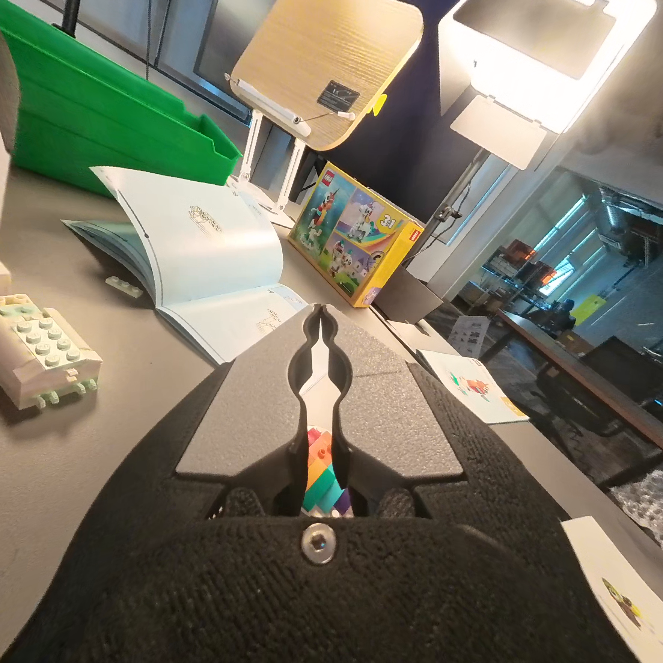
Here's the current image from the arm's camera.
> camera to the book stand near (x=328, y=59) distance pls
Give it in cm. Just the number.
50.6
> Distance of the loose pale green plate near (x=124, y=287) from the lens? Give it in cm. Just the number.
22.1
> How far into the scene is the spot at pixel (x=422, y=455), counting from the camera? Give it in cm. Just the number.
6.9
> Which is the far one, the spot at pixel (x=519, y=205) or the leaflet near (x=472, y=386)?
spot at pixel (x=519, y=205)
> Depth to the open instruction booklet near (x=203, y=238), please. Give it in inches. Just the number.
10.3
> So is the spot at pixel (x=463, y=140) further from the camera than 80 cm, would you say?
yes
